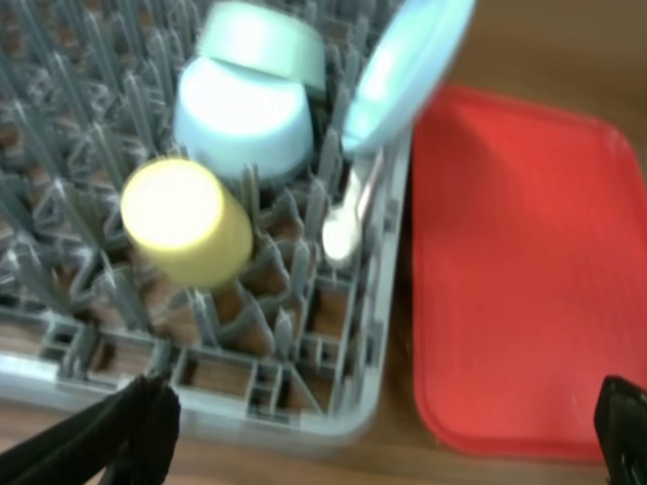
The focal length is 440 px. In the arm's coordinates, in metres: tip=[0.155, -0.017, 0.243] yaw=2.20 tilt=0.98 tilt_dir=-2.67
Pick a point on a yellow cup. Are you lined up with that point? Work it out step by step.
Yellow cup: at (188, 224)
Spot straight below the gripper: (299, 457)
Error right in the image ≈ -0.083 m
Error up in the image ≈ 0.114 m
Image right, in the arm's axes = (cos(yaw), sin(yaw)) = (cos(2.20), sin(2.20)) = (-0.589, 0.808)
Image up, in the arm's axes = (-sin(yaw), cos(yaw)) = (-0.808, -0.589)
Move = error right × image right + error up × image up = -0.083 × (-0.589, 0.808) + 0.114 × (-0.808, -0.589) = (-0.043, -0.134) m
Target = tip + move = (0.155, -0.017) + (-0.043, -0.134) = (0.112, -0.151) m
Distance to move = √((-0.043)² + (-0.134)²) = 0.141 m
Lined up (within 0.02 m)? 0.141 ≥ 0.02, so no
